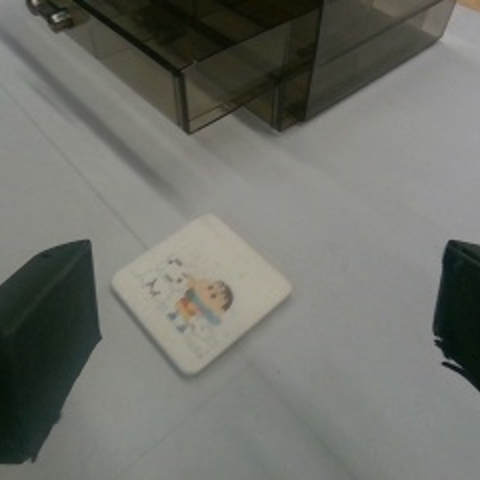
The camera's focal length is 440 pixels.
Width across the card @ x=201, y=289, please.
5.6 centimeters.
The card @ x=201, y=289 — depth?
18.1 centimeters.
